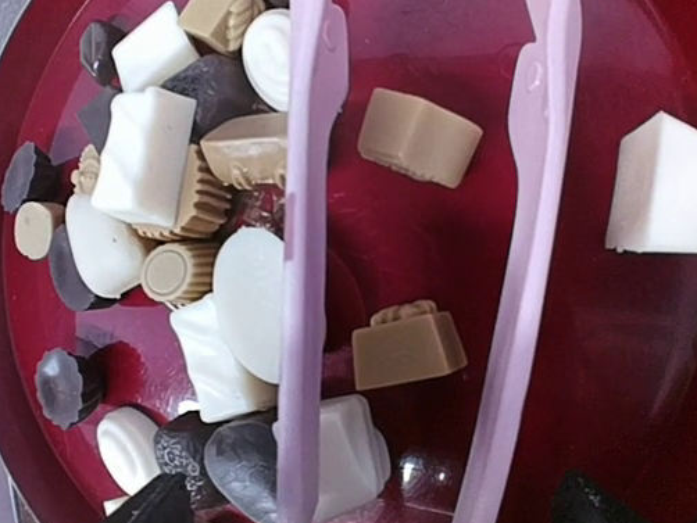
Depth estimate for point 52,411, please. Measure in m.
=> 0.144 m.
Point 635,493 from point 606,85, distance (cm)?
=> Somewhere around 10.2 cm.
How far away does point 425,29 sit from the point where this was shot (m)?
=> The camera is 0.118 m from point 425,29.
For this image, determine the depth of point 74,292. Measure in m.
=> Roughly 0.140 m.
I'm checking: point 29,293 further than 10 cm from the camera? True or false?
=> true
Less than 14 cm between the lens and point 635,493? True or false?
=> true
